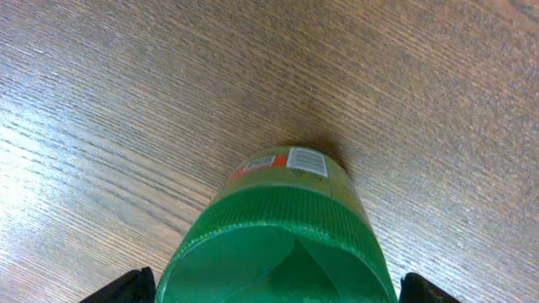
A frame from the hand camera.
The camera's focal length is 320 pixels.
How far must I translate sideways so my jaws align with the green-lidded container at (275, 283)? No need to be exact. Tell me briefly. 2 millimeters right or so.
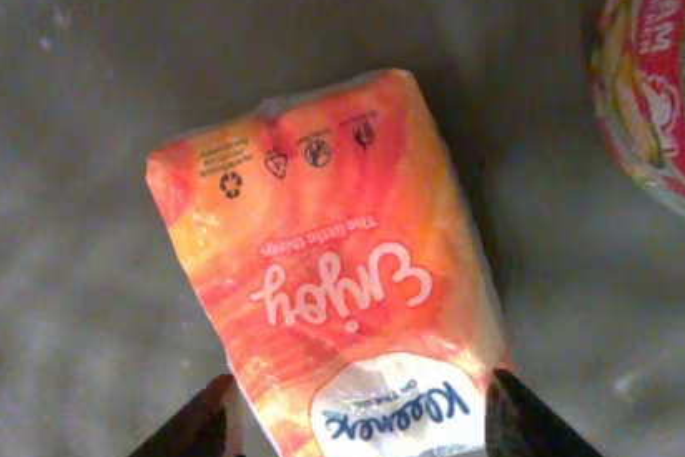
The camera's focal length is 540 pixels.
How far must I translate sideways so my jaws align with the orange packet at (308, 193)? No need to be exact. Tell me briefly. 9 millimeters left or so.
